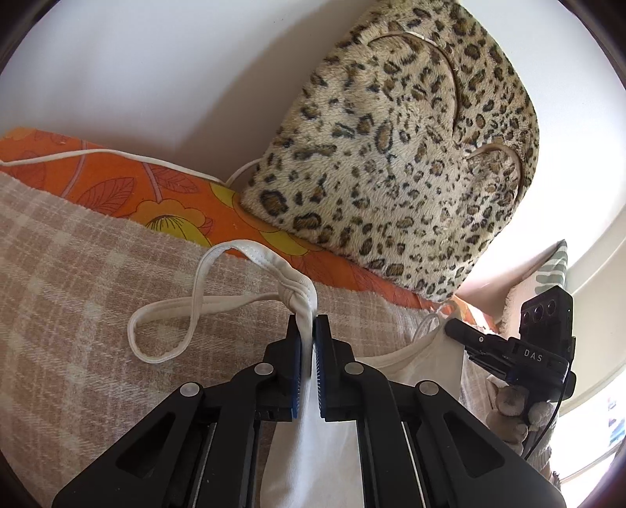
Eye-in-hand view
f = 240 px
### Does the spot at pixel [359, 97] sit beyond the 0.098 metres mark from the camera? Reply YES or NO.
YES

